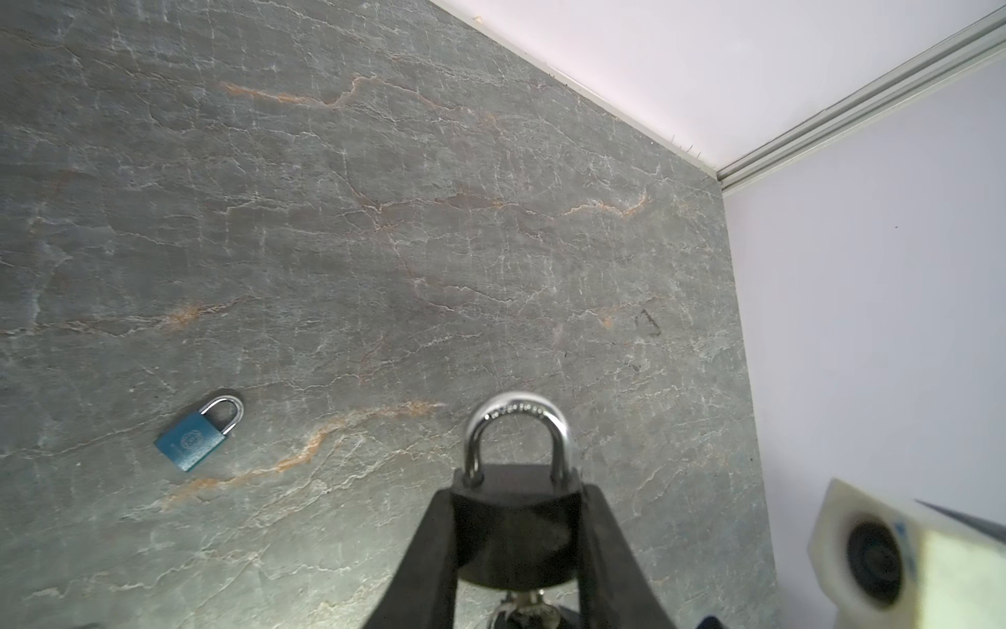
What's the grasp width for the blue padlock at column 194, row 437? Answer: Just about 2.4 cm.
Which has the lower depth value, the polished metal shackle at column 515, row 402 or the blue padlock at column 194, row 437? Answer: Going with the polished metal shackle.
